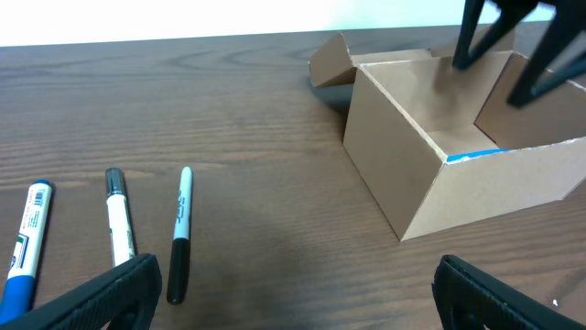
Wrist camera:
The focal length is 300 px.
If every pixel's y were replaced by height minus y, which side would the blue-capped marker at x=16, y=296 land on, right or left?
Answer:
left
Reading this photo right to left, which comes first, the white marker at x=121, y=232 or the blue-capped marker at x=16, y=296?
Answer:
the white marker
